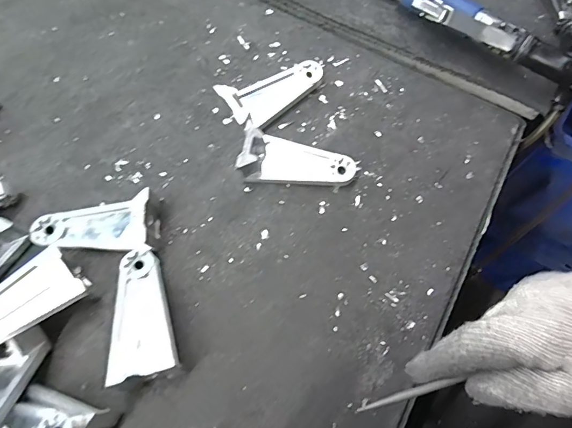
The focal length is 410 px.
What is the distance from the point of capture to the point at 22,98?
0.393m

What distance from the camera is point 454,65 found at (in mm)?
364

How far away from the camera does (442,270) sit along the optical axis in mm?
323

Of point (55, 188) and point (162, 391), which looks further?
point (55, 188)

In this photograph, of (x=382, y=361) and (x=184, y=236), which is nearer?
(x=382, y=361)

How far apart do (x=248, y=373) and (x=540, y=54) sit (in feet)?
1.192

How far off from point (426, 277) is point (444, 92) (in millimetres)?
179

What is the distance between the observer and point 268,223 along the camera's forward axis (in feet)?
1.133

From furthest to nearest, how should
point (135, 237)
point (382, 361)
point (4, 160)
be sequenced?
1. point (4, 160)
2. point (135, 237)
3. point (382, 361)

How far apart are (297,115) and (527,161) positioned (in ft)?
1.507

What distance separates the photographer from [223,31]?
40.1 centimetres

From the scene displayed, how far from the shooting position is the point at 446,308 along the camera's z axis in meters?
0.317

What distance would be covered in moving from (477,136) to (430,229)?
0.334 ft

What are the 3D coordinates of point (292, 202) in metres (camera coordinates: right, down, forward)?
(0.008, -0.010, 0.349)

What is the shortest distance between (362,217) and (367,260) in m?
0.037

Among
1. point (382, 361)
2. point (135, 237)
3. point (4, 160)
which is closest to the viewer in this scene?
point (382, 361)

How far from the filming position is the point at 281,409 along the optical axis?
30.7 centimetres

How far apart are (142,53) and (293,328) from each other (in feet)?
0.961

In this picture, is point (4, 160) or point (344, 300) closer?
point (344, 300)

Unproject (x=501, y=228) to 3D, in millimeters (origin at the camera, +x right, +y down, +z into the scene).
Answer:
(432, 29, 763)

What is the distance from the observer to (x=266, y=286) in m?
0.330

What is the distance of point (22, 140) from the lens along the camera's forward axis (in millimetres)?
383

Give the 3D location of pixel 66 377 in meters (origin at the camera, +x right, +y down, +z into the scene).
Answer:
(-0.155, 0.117, 0.324)
